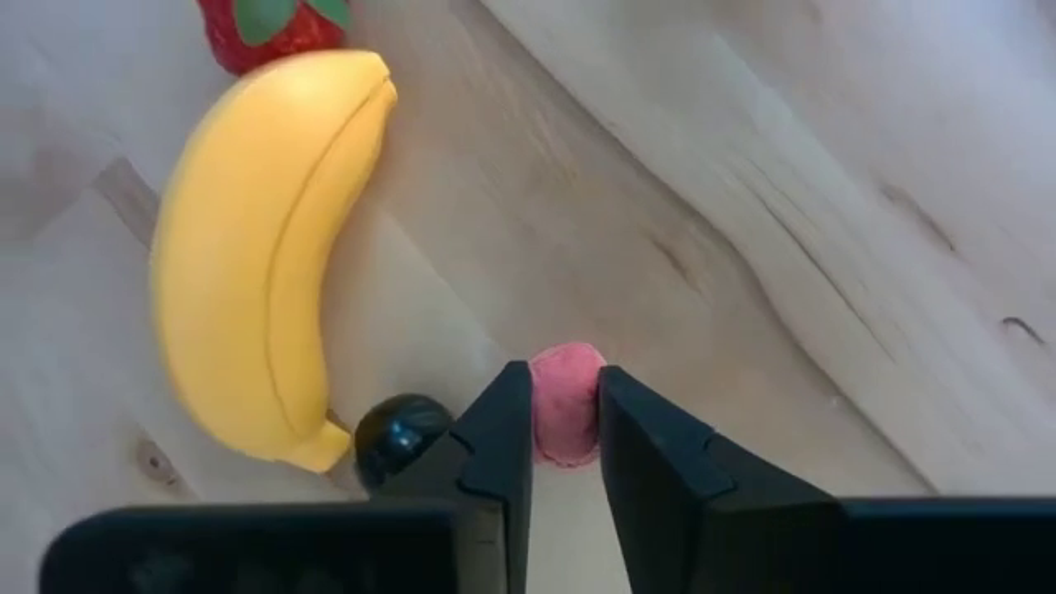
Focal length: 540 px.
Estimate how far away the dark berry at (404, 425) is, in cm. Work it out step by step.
True span ≈ 2.1 cm
Edges: (357, 461), (436, 402)
Span in pixels = √((436 - 357)² + (461 - 402)²) = 99 px
Distance from the camera = focal length · true span / span in pixels = 540 · 2.1 / 99 = 11.5 cm
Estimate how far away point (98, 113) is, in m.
0.14
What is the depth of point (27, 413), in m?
0.14
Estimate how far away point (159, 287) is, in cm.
10.7
